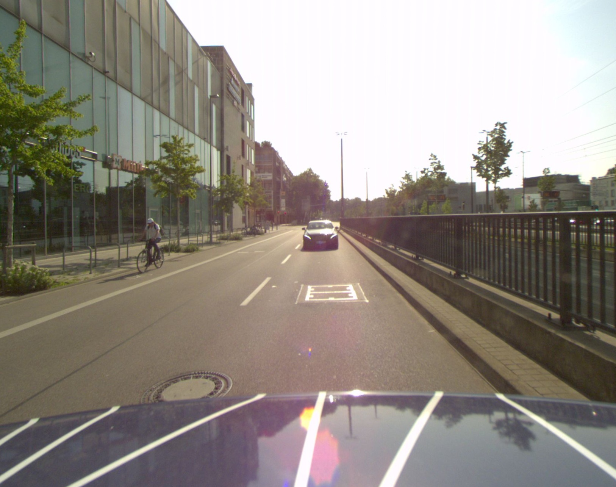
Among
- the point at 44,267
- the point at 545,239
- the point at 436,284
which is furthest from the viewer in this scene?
the point at 44,267

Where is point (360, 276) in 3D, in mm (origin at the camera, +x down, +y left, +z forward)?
(890, -1491, 9589)

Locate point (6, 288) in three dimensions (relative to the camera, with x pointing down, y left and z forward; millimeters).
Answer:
(1001, 6843, 8281)

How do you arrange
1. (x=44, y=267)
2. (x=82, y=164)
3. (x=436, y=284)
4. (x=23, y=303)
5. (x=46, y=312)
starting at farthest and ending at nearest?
1. (x=82, y=164)
2. (x=44, y=267)
3. (x=23, y=303)
4. (x=46, y=312)
5. (x=436, y=284)

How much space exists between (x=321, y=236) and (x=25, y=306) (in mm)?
11613

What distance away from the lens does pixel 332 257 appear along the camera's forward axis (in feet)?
47.4

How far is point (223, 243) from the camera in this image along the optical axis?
24491mm

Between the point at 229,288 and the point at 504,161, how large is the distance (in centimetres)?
1529

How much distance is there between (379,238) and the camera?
43.8 ft

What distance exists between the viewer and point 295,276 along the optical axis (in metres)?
10.2

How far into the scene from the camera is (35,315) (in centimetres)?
702

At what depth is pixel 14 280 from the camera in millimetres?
8379

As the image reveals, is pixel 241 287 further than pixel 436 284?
Yes

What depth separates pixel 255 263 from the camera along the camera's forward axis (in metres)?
13.9

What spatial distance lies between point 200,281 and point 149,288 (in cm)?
132

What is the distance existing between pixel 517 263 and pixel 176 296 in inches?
273

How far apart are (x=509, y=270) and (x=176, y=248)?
17960 mm

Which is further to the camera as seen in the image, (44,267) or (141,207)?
(141,207)

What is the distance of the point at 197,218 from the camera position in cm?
3094

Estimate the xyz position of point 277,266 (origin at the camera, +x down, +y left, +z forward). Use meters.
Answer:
(0.79, 1.05, 12.62)

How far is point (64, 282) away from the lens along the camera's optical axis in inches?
410

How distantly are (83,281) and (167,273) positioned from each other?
2409 millimetres

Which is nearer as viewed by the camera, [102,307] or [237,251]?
[102,307]
